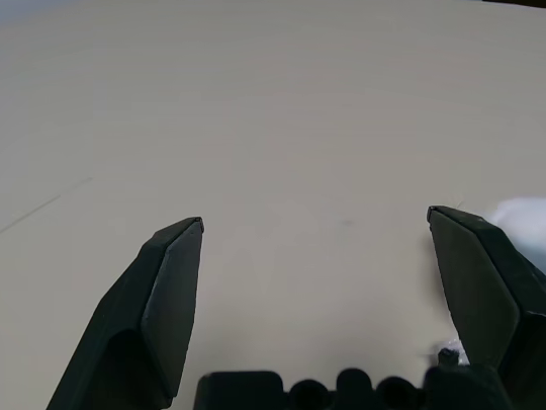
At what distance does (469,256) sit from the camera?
95 millimetres

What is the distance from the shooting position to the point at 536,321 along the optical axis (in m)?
0.07

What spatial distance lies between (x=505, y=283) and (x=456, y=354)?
0.445 feet

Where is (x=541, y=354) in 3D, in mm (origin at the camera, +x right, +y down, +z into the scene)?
(50, 28, 72)

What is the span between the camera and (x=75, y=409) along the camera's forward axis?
0.06m

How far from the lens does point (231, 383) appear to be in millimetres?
63

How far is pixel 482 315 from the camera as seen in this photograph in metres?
0.09

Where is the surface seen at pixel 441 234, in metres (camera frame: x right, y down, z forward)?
(0.048, 0.008, 0.113)

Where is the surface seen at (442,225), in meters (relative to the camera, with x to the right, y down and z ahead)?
(0.048, 0.006, 0.112)

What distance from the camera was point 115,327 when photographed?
3.02 inches

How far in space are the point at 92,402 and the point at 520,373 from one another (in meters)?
0.08

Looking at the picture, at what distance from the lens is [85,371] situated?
0.07 meters

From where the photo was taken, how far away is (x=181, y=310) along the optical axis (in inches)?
4.00

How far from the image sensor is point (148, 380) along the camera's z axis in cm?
8.5
